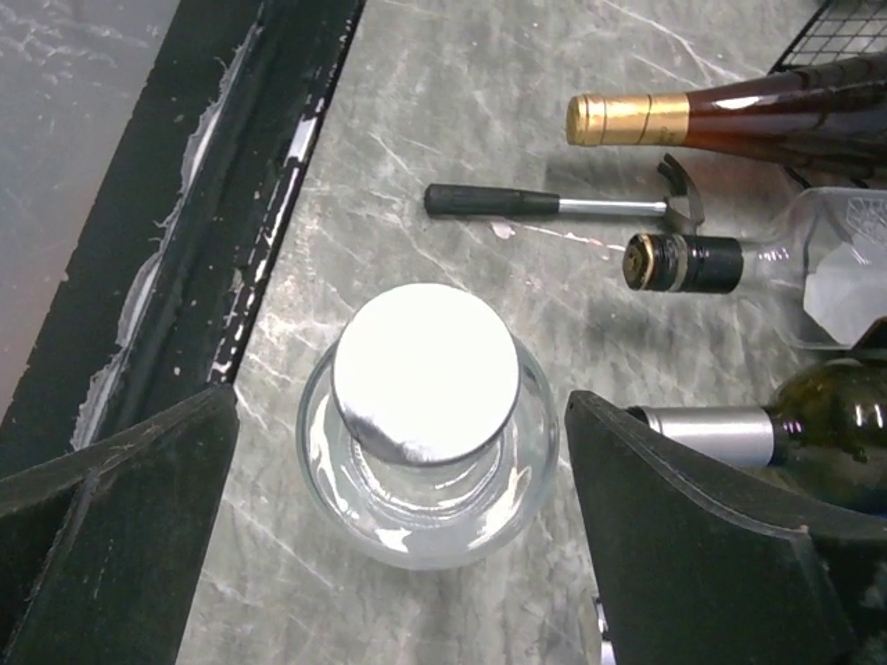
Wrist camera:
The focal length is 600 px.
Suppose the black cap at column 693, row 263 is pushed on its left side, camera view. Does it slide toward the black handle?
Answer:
no
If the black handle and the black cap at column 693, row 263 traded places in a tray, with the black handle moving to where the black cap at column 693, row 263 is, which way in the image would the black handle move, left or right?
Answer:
right
